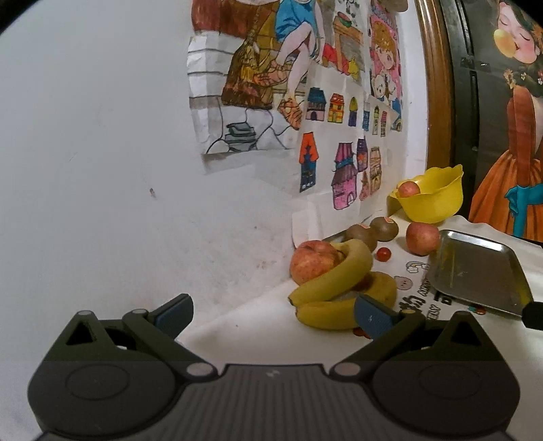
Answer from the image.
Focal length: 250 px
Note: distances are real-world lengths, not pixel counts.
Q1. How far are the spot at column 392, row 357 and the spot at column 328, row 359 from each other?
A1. 0.169 m

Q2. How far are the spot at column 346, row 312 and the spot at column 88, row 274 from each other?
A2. 0.242 m

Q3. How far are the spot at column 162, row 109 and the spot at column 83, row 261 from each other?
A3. 0.137 m

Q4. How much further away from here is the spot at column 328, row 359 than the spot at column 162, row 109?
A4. 0.041 m

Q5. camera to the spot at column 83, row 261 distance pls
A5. 0.155 m

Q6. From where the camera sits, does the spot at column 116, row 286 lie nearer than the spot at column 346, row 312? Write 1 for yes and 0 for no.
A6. 1

